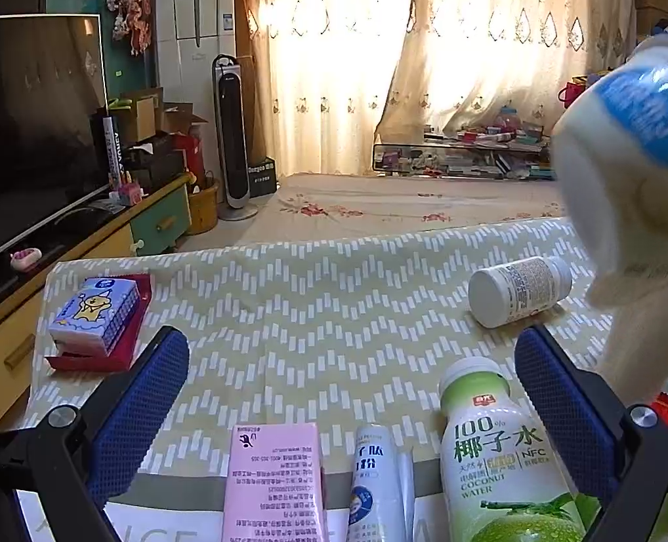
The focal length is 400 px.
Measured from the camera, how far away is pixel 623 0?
5.861ft

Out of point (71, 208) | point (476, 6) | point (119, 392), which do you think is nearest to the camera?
point (119, 392)

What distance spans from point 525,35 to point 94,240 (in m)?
2.735

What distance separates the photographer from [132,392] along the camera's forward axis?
0.082 meters

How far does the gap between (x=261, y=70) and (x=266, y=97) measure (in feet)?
0.653

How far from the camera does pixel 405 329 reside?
303 mm

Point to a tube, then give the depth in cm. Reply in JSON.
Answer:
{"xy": [376, 508], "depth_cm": 14.9}

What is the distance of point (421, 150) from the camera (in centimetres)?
246.9

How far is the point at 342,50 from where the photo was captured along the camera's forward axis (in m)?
2.374

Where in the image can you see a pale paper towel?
(647, 326)

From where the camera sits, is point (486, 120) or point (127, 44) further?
point (486, 120)

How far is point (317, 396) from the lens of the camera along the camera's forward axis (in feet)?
0.816

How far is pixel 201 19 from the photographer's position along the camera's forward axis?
195.4 centimetres

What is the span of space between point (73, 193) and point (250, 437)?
1734mm

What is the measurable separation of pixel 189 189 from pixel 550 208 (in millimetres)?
1896

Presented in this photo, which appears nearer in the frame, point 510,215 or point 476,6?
point 510,215

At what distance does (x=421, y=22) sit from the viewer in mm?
2229

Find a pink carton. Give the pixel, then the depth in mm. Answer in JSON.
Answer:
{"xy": [274, 529], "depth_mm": 124}

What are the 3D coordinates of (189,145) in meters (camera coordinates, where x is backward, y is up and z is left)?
(-2.023, 0.665, 0.793)

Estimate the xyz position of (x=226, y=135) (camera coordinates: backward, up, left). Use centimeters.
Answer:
(-215.7, 76.0, 61.8)
